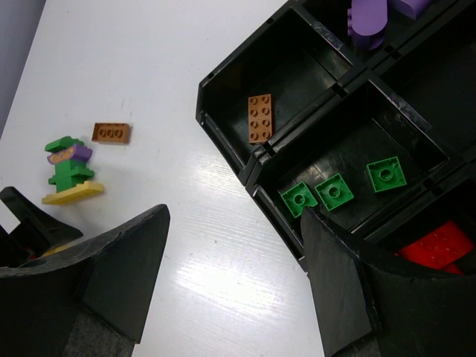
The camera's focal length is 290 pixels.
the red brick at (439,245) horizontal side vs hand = Right.
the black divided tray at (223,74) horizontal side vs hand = Left.
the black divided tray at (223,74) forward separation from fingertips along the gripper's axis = 22.8 cm.
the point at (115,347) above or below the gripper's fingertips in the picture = Below.
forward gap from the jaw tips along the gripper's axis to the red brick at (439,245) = 5.0 cm.
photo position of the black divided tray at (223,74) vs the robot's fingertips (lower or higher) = Higher.
